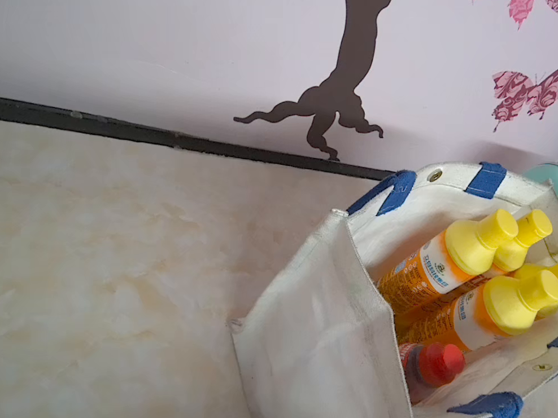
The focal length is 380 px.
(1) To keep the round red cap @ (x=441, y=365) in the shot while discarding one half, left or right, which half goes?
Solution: Left.
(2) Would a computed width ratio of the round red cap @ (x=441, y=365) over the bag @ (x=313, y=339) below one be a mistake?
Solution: No.
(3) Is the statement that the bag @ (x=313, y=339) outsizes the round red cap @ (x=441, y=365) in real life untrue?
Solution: No.
